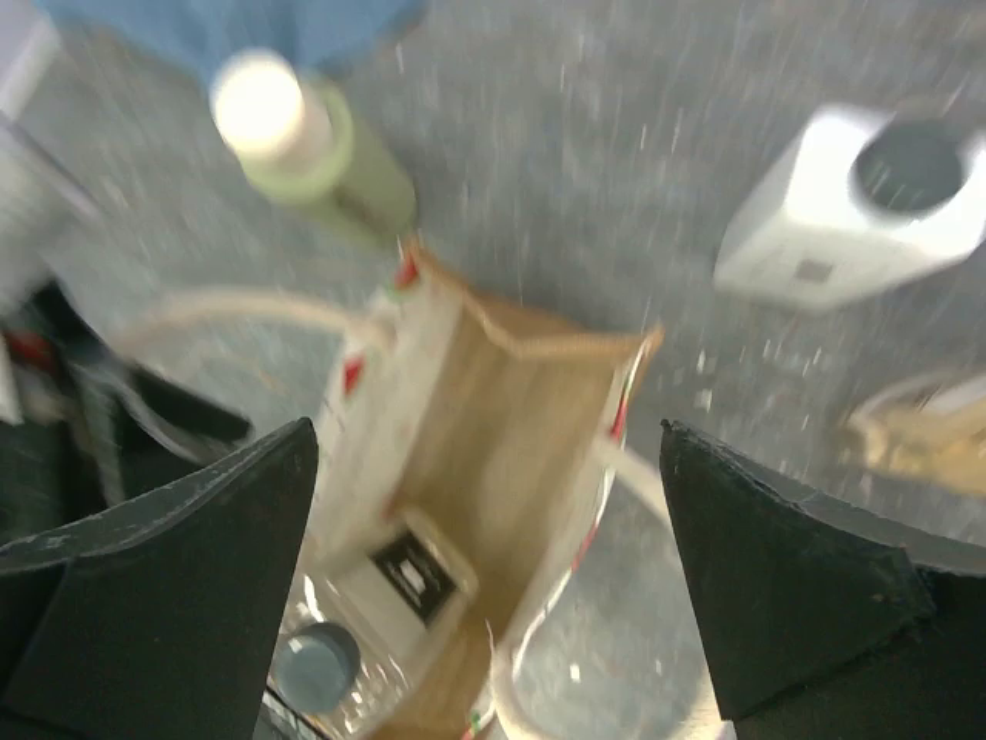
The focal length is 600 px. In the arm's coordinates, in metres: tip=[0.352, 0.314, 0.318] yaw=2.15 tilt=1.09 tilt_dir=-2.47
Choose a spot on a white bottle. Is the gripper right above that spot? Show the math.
White bottle: pixel (871, 204)
Going straight down, the gripper lands at: (561, 472)
Error right in the picture ≈ 0.149 m
Error up in the picture ≈ 0.108 m
Picture right, in the arm's axes = (cos(yaw), sin(yaw)) = (cos(2.15), sin(2.15)) = (-0.547, 0.837)
Picture up, in the arm's axes = (-sin(yaw), cos(yaw)) = (-0.837, -0.547)
Move = error right × picture right + error up × picture up = 0.149 × (-0.547, 0.837) + 0.108 × (-0.837, -0.547) = (-0.172, 0.066) m
Goal = tip + move = (0.352, 0.314) + (-0.172, 0.066) = (0.180, 0.380) m
Length of the move = √((-0.172)² + 0.066²) = 0.184 m
Lined up (within 0.02 m)? 0.184 ≥ 0.02, so no
